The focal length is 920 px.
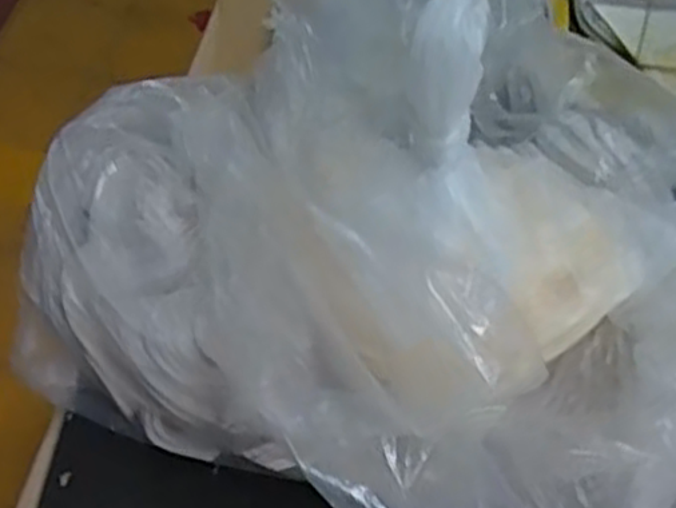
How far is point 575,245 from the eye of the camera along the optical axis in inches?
10.30

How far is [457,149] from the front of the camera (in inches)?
9.88

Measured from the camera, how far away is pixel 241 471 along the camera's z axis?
1.081 ft

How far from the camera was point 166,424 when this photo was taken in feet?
1.061

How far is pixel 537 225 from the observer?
262 mm

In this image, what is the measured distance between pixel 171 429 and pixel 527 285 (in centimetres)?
14.3

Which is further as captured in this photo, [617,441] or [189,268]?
[189,268]

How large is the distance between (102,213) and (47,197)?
0.118 feet

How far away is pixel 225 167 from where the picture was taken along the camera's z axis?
0.288m

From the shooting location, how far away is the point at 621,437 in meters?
0.234

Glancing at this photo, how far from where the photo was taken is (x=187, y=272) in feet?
0.957

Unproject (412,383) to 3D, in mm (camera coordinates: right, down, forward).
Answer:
(19, 34, 238)

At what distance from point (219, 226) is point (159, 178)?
0.039 metres

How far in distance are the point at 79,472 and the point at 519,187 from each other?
0.183m

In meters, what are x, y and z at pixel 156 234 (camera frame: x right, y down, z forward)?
(-0.060, -0.006, 0.305)

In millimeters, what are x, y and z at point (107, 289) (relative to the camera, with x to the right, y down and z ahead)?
(-78, 12, 304)

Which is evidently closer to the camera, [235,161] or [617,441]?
[617,441]

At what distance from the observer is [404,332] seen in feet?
0.796

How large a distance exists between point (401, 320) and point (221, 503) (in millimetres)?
123
